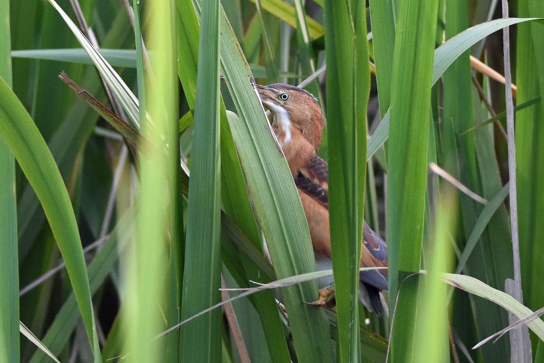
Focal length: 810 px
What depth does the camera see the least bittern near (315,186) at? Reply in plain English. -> Somewhere near 70.2 cm.
